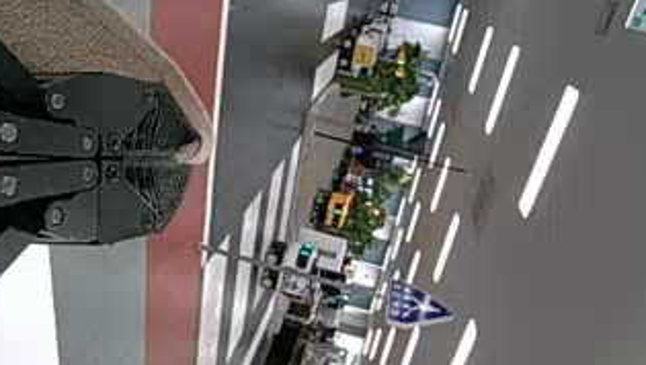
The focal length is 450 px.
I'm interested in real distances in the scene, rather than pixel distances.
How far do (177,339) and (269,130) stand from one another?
226.8 centimetres

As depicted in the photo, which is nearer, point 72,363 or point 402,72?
point 72,363

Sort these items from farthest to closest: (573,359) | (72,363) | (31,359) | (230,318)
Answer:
(230,318) → (573,359) → (72,363) → (31,359)

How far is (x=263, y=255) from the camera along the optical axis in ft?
20.602

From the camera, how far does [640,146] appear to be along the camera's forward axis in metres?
2.540

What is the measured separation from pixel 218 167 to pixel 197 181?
36.7 cm

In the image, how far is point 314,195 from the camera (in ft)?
32.210

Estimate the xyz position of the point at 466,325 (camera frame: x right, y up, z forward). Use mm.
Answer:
(1702, -1683, 5273)

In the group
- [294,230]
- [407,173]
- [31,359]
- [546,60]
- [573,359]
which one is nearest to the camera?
[31,359]

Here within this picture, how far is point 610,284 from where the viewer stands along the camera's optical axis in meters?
2.578

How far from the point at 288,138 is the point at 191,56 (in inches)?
133.84

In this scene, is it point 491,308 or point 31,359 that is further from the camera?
point 491,308

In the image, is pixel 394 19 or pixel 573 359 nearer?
pixel 573 359

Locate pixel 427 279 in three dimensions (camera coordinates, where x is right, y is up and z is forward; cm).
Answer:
(189.8, -175.6, 806.9)

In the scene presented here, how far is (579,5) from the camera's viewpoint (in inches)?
156.72

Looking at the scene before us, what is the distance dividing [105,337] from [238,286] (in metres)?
2.844

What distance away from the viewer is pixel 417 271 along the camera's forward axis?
364.42 inches

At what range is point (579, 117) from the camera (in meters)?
3.450

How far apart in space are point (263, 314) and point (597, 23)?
6245 millimetres

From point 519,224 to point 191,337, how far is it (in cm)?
323.8

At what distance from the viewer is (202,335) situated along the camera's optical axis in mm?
4292

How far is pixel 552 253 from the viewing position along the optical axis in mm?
3409

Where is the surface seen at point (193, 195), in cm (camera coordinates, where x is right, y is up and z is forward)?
(-92.2, -9.2, 323.2)
